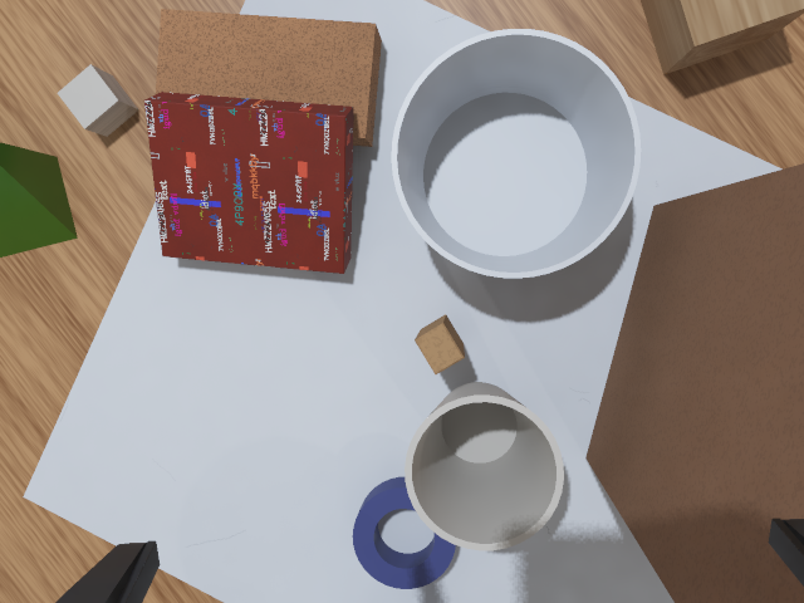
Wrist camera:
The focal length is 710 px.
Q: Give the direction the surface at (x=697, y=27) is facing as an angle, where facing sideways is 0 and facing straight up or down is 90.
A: 90°
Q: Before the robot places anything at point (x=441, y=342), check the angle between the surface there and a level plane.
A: 0°
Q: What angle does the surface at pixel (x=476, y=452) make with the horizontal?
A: 0°
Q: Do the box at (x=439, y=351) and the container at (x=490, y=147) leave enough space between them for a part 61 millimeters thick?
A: no
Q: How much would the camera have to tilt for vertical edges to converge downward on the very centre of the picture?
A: 6°
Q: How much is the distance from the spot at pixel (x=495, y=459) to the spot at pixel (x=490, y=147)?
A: 165 millimeters
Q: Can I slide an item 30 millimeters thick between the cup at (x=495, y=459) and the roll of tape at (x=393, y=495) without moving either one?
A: no
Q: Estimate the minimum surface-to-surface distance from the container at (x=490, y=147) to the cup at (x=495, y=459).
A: 50 millimeters
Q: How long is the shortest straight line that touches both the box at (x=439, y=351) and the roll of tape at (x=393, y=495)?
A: 67 millimeters
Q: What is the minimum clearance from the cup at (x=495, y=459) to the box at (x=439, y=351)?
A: 12 millimeters
